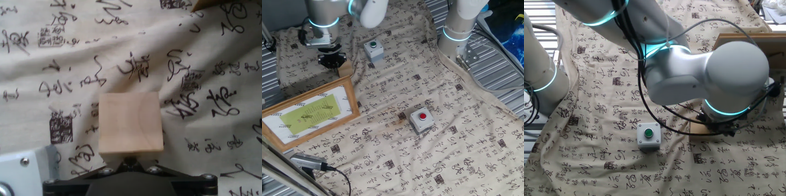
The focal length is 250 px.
<question>Next, the distance between point (233, 11) and point (95, 49). Use centimetres. Answer in JSON.</question>
<answer>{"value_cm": 18.3}</answer>
<question>Tell me the distance between point (255, 170) and point (244, 104). Use centimetres. Answer in JSON.</question>
<answer>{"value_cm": 8.1}</answer>
<question>Is it more than 40 centimetres from the camera to point (46, 135)? Answer in JSON.</question>
<answer>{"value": false}</answer>
<question>If I'm looking through this camera, how far away is point (233, 11)? Use centimetres. Answer in JSON.</question>
<answer>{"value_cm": 31.5}</answer>
<question>Give the 3D distance separating point (46, 135) and point (177, 11). Use centimetres. Answer in JSON.</question>
<answer>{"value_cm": 22.2}</answer>
<question>Quick one: depth of point (76, 19)? Use centimetres. Answer in JSON.</question>
<answer>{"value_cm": 30.7}</answer>
<question>From this vantage point, how far off is point (95, 49)? Use centimetres. Answer in JSON.</question>
<answer>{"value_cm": 30.3}</answer>
